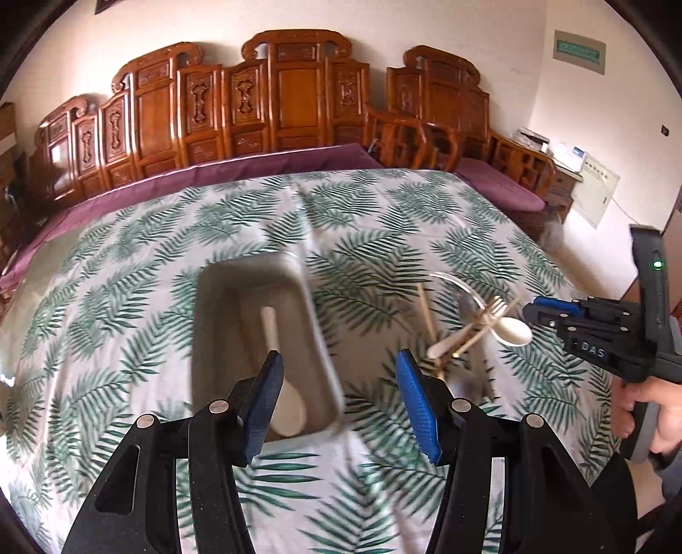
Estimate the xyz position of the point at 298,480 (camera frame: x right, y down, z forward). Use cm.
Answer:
(-3.6, 16.2, 17.9)

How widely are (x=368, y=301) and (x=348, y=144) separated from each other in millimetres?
1076

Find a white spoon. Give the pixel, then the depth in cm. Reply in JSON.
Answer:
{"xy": [513, 331], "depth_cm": 29.4}

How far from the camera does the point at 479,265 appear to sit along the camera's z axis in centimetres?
39.5

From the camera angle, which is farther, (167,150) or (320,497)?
(167,150)

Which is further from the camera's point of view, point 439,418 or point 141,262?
point 141,262

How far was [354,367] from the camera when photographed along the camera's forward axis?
0.262 metres

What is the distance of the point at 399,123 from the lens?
0.799 meters

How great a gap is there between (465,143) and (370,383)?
1.546 metres

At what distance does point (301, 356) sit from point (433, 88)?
149.1 centimetres

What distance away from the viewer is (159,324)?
0.275 meters

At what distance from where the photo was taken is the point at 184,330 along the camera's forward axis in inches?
10.80

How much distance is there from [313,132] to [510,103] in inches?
55.29

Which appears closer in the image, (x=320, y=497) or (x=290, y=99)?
(x=320, y=497)

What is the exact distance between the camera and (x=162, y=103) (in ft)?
2.522

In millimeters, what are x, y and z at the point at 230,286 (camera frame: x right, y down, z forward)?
(-136, -5, 305)

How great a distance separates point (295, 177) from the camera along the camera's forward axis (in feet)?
1.889

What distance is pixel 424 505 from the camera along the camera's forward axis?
16.3cm

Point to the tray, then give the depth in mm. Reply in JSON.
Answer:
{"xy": [213, 324], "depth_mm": 276}
